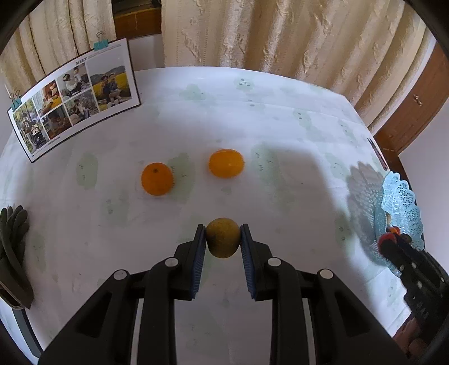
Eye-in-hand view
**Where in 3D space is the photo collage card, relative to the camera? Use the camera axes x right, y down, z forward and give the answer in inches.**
(-9.0, -6.7, 7.9)

